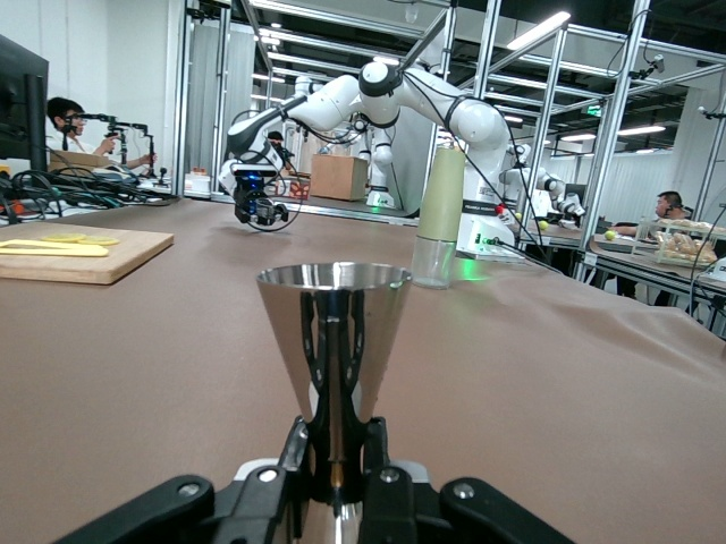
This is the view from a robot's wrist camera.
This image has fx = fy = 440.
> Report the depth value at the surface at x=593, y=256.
Roughly 1897 mm.
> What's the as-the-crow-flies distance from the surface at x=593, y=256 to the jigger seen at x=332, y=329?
2048 mm
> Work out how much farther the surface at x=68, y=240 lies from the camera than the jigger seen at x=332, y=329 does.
By about 534 mm.
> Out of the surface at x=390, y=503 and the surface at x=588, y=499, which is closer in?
The surface at x=390, y=503 is nearer.
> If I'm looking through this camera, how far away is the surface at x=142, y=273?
I'd say 603 mm.
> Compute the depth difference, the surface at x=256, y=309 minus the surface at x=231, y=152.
-524 mm, approximately.
